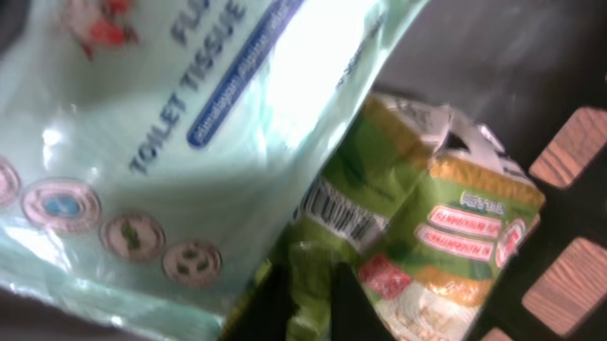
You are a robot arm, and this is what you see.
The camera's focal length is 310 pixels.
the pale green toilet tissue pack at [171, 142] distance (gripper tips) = 0.055 m.
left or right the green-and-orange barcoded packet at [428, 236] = Right.
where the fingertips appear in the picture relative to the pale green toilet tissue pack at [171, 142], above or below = Below.
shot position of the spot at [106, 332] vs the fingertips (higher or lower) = Lower.
